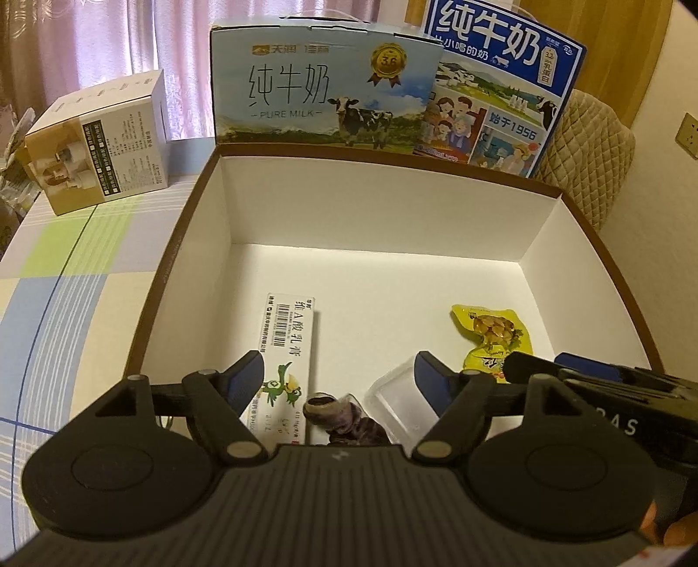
From the lens, the big box at (x=187, y=244) is about 7.5 in away.
When the point at (x=93, y=247) and the point at (x=514, y=267) are compared by distance to the camera, the closer is the point at (x=93, y=247).
The depth of the point at (x=431, y=136) is 18.2 in.
Relative to the camera, the point at (x=477, y=287) sits at a depth of 12.9 in.
In this photo, of the point at (x=509, y=144) and the point at (x=583, y=347), the one closer to the camera is the point at (x=583, y=347).
Judging by eye, the point at (x=69, y=180) is 11.4 in from the camera.
